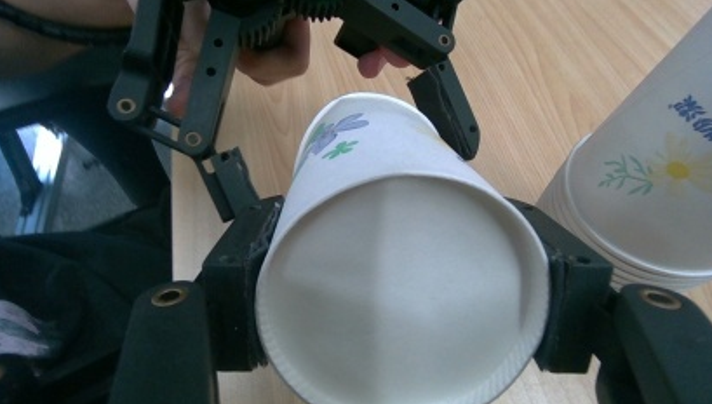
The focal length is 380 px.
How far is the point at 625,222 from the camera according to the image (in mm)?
134

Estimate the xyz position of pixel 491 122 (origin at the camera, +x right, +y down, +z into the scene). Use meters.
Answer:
(0.109, -0.064, 0.304)

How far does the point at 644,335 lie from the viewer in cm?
5.9

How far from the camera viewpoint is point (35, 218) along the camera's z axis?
1062 millimetres

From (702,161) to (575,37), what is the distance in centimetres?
28.8

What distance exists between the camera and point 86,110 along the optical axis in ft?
1.275

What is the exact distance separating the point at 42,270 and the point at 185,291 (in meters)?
0.339

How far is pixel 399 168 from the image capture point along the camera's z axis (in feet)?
0.219

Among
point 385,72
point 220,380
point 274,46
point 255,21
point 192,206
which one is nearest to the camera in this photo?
point 255,21

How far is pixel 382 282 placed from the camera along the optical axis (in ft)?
0.237

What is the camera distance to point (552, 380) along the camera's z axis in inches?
8.37

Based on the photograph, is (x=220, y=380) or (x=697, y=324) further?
(x=220, y=380)

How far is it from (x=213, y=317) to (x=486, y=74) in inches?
12.71

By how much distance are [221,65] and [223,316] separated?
91 millimetres

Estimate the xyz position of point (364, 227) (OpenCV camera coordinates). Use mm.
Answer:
(2, 5, 69)

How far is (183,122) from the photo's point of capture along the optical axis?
127 millimetres

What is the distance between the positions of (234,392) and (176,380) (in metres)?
0.205

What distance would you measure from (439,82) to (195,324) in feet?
0.425

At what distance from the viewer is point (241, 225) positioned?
86mm

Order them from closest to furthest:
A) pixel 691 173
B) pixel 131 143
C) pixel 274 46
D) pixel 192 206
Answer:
pixel 691 173
pixel 274 46
pixel 192 206
pixel 131 143

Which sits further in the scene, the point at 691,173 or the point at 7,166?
the point at 7,166

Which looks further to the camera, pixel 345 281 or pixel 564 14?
pixel 564 14

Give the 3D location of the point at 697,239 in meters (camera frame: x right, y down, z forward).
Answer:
(0.111, 0.012, 0.124)
